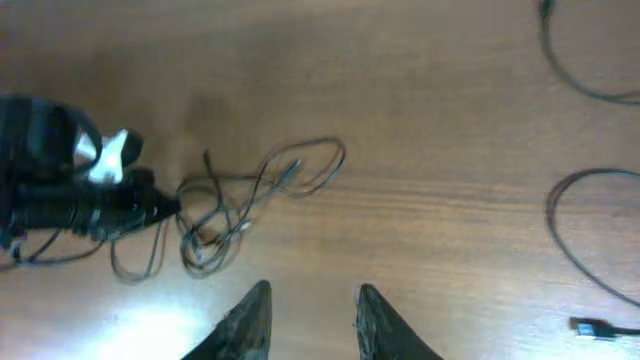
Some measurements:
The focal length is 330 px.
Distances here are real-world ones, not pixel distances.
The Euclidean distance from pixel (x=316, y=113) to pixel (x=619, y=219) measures 35.3 centimeters.
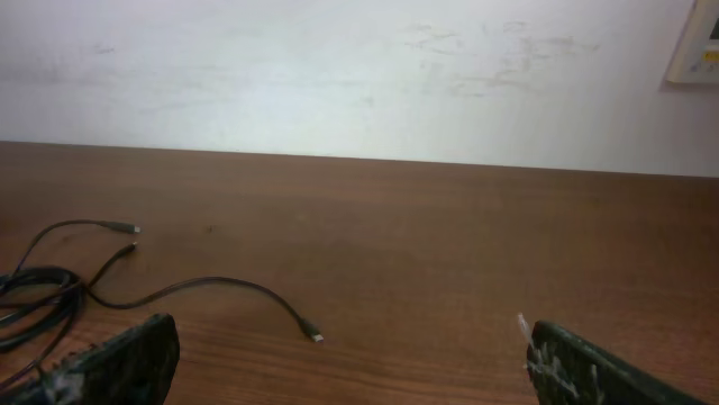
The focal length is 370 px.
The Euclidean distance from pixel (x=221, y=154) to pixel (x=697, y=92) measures 74.3 centimeters.
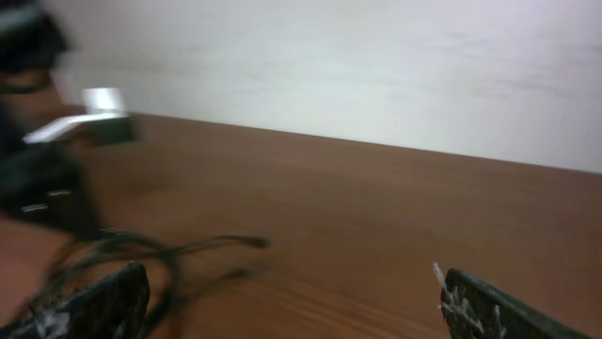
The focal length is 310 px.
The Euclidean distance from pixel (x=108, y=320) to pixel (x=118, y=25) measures 87.5 centimeters.
